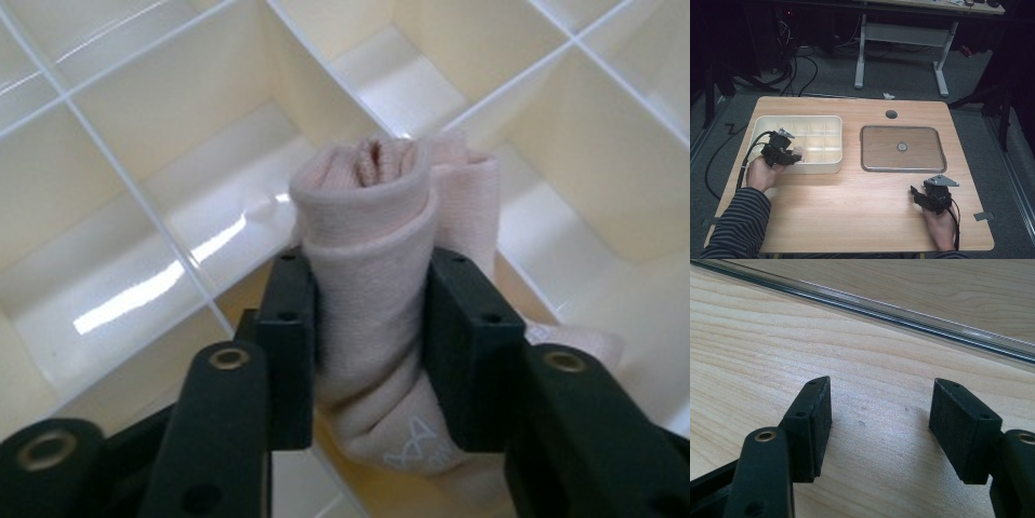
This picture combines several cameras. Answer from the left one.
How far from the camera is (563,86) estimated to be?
136 mm

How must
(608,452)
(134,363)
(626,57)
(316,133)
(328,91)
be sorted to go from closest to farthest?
(608,452)
(134,363)
(328,91)
(316,133)
(626,57)

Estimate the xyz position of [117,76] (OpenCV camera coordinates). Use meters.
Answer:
(-0.059, -0.047, 0.117)

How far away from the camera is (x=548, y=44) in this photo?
0.13m

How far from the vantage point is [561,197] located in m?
0.17

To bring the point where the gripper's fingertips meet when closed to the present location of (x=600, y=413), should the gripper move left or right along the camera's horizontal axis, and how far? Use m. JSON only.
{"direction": "right", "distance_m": 0.026}

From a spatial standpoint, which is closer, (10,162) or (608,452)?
(608,452)

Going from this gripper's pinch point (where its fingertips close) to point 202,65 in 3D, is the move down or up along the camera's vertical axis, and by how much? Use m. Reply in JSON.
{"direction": "up", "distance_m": 0.063}

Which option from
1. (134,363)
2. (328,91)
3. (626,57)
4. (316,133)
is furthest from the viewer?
(626,57)

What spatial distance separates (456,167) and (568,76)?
0.07 meters

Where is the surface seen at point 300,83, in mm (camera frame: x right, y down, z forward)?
(-13, -52, 137)

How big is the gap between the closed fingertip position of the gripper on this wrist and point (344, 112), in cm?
4.8

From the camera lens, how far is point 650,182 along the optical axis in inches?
5.25

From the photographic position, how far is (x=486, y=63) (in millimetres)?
155

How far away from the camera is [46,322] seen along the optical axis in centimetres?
14.3

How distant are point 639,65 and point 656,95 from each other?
1.3 cm

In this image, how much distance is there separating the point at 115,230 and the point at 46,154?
0.119 feet

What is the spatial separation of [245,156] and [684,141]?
0.13 metres

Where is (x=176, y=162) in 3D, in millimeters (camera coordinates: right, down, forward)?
(-58, -33, 159)

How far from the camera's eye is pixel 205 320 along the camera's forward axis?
107mm

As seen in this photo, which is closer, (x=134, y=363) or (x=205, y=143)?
(x=134, y=363)

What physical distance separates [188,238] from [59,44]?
0.291 feet

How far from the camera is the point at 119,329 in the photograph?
0.14 m

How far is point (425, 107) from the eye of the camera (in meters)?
0.17

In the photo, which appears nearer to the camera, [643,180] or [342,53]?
[643,180]

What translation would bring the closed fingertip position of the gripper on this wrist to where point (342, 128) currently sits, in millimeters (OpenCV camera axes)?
(-5, -45, 20)

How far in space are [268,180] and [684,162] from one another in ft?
0.39
